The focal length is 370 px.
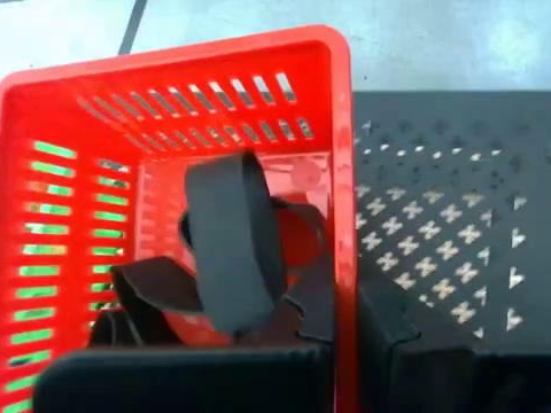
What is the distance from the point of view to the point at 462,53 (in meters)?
0.994

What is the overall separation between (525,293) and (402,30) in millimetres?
1120

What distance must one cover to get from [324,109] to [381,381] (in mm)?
97

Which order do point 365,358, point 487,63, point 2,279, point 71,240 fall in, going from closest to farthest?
point 365,358
point 2,279
point 71,240
point 487,63

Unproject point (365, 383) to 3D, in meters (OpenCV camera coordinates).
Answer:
(0.019, 0.037, 0.076)

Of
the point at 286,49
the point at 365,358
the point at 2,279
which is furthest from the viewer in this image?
the point at 2,279

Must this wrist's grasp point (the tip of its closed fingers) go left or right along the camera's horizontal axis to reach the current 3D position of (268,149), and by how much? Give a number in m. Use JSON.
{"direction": "left", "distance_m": 0.022}

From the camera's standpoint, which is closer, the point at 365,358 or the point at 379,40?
the point at 365,358

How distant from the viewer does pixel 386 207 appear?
0.163m

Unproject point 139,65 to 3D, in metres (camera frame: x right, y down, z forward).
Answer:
(-0.044, -0.046, 0.123)

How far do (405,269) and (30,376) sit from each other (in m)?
0.149

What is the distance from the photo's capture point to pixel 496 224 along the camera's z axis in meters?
0.145

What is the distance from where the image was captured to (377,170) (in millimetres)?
168

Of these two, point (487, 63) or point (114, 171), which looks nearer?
point (114, 171)

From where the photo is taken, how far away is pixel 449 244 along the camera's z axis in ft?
0.491

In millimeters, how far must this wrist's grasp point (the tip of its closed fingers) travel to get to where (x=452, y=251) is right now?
68

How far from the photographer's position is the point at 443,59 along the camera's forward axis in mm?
1008

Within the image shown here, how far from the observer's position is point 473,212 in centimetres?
14.9

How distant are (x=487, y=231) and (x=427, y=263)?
0.089 feet

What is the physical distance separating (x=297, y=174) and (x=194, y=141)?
0.160 feet

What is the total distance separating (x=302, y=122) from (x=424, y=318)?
9.8 cm

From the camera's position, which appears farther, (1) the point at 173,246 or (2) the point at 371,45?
(2) the point at 371,45

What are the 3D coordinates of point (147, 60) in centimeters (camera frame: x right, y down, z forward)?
(-4.1, -4.7, 12.3)

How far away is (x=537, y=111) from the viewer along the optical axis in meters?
0.149

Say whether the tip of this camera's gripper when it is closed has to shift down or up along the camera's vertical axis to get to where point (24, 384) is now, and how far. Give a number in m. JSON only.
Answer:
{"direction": "down", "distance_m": 0.047}

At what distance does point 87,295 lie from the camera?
16.3cm

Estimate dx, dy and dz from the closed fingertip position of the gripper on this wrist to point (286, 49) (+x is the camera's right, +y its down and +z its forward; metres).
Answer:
(-0.016, -0.064, 0.001)
